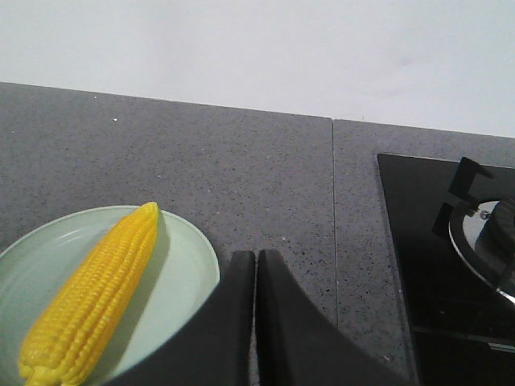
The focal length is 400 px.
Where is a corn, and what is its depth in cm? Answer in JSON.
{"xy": [65, 343], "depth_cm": 26.1}
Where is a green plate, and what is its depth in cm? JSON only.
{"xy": [181, 275], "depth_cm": 36.3}
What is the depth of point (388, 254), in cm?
40.8
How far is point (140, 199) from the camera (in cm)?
46.1
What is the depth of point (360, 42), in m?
0.58
